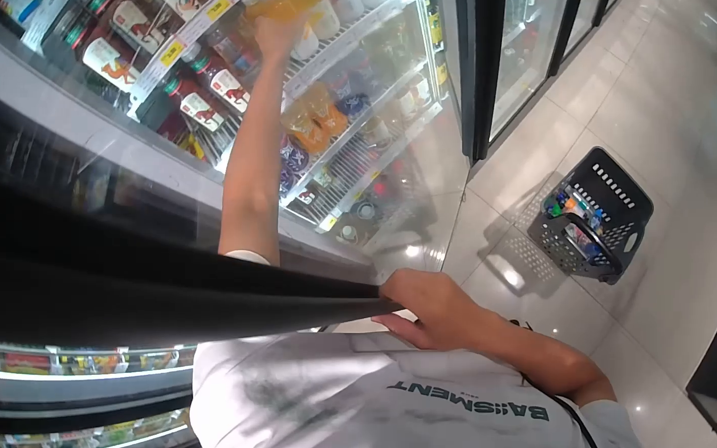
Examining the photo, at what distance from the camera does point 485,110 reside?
889 millimetres

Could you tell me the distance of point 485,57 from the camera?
25.18 inches

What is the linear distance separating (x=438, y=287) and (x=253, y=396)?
0.22 metres

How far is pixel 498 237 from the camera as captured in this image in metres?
1.49

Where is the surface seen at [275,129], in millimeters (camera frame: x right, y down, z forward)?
(-124, -136, 429)

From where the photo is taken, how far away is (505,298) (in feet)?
4.75

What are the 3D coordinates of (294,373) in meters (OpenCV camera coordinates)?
(-0.057, 0.123, 0.236)

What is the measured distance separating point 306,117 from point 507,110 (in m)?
1.01

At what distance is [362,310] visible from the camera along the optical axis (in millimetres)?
315

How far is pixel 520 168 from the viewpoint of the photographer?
152.0 centimetres

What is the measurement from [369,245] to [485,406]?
1046 millimetres

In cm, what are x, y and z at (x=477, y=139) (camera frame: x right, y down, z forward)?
(43.0, -31.3, 105.9)

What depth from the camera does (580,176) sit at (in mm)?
1221

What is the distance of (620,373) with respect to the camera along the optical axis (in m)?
1.09

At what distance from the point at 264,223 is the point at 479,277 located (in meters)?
1.38

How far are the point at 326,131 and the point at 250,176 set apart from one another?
1.627 ft

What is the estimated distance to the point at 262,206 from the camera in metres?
0.38

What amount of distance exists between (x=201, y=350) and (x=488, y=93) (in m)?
0.91
